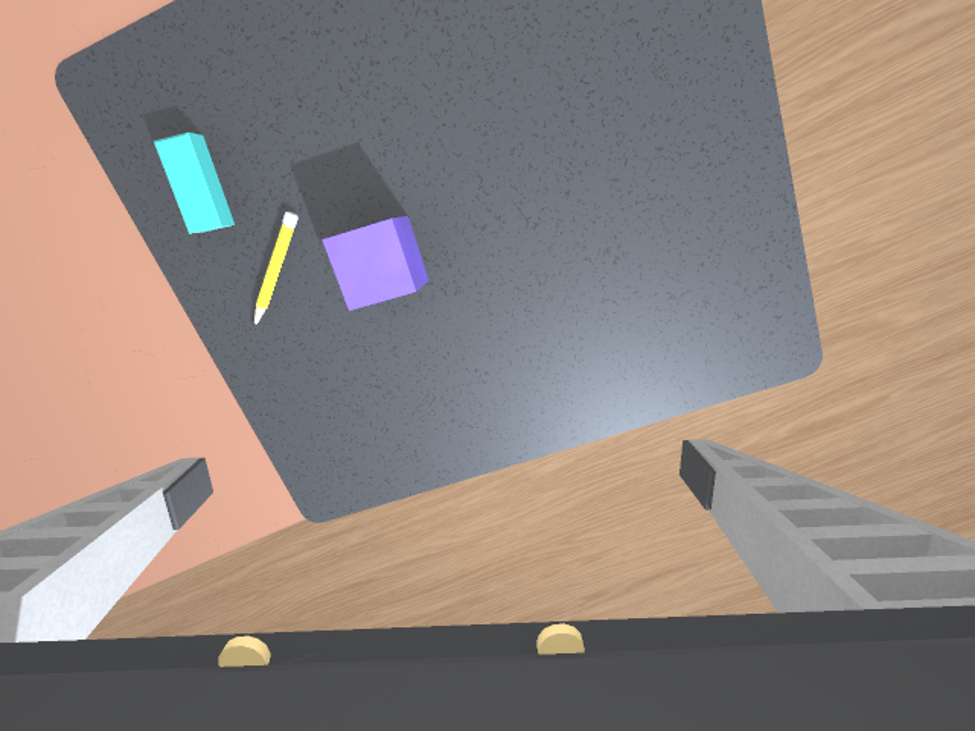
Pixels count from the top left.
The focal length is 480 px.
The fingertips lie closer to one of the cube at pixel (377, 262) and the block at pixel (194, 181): the cube.
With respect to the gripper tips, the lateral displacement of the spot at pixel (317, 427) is twelve centimetres left.
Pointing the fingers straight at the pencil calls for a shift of thirteen centimetres left and two centimetres up.
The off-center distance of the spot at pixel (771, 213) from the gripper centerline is nineteen centimetres right.
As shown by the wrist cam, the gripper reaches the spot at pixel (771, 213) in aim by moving up.
